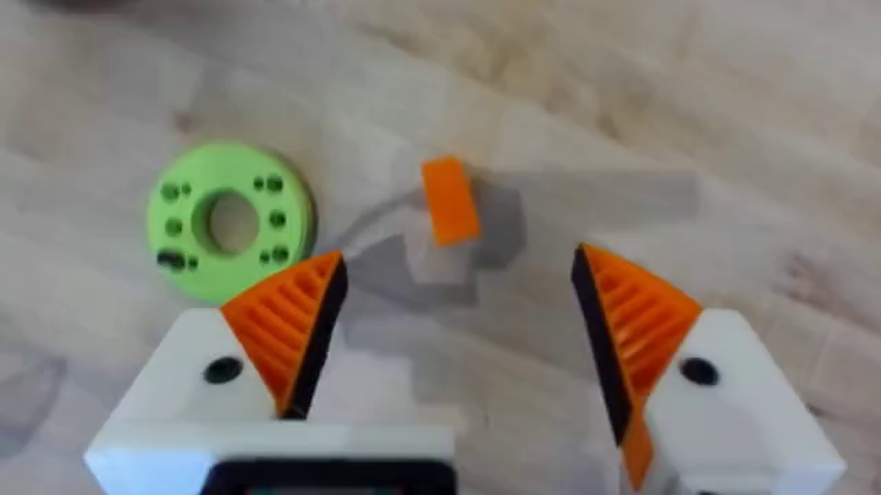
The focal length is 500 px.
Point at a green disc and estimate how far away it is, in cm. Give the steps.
Pixel: (218, 169)
Opposite edges: (156, 254), (296, 177)
Apparent span = sqrt((296 - 156)^2 + (254 - 177)^2) = 160 px
True span: about 8.6 cm
Depth = focal length * true span / apparent span = 500 * 8.6 / 160 = 26.9 cm
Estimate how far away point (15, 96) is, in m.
0.291
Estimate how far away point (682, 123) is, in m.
0.302
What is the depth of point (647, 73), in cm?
29.9
